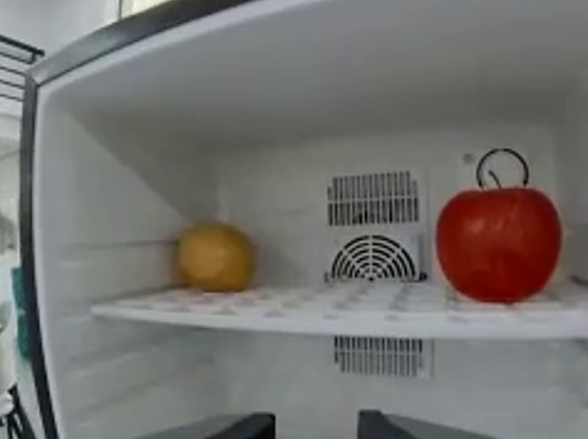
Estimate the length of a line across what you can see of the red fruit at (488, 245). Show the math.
Real size ≈ 7.3 cm
Endpoints: (437, 245), (559, 245)
Size in the image = 559 - 437 = 122 px
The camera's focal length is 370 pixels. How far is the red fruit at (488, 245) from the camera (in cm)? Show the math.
Depth = focal length * real size / size in the image = 370 * 7.3 / 122 = 22.1 cm
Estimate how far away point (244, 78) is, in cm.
22.6
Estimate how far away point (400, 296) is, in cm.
26.3
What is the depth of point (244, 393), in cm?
40.0
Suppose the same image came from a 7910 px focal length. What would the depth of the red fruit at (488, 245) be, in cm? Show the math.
Depth = focal length * real size / size in the image = 7910 * 7.3 / 122 = 473.3 cm
